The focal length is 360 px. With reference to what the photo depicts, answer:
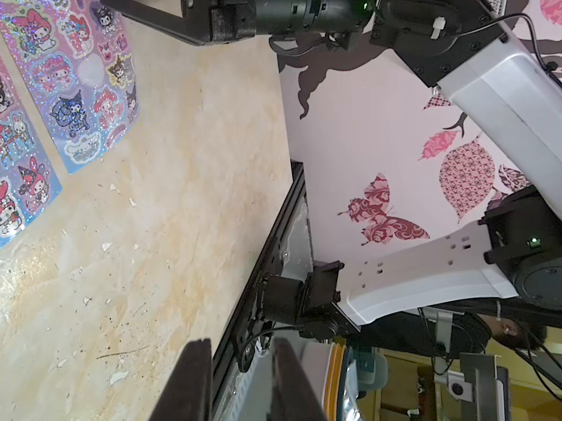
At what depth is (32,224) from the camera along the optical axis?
0.696 ft

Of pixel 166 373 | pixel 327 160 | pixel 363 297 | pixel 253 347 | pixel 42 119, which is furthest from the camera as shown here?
pixel 327 160

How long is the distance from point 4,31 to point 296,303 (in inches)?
18.98

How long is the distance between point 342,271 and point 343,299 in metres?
0.04

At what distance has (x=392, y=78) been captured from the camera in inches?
26.77

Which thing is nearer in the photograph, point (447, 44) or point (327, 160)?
point (447, 44)

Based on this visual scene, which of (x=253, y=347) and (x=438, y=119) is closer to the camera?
(x=253, y=347)

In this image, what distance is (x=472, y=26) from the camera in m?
0.25

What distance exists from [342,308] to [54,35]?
16.86 inches

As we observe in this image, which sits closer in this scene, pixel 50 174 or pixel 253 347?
pixel 50 174

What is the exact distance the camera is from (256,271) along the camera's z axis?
59.5 centimetres

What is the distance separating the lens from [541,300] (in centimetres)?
36.7

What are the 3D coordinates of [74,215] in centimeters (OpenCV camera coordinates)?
(-14.6, 0.3, 24.2)

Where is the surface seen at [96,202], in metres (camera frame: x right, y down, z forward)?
(-0.139, -0.006, 0.260)

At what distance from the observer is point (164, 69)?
323mm

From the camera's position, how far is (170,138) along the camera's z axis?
34.4 centimetres

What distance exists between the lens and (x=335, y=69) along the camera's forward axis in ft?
2.28

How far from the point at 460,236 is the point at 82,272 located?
1.242 feet

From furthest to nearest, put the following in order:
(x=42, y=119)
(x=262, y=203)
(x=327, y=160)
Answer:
(x=327, y=160)
(x=262, y=203)
(x=42, y=119)

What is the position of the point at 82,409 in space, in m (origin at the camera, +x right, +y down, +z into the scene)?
(-0.147, 0.135, 0.271)

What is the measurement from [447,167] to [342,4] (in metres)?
0.57

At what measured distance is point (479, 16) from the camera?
24.8cm

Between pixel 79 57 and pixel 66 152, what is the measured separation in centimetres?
6.2
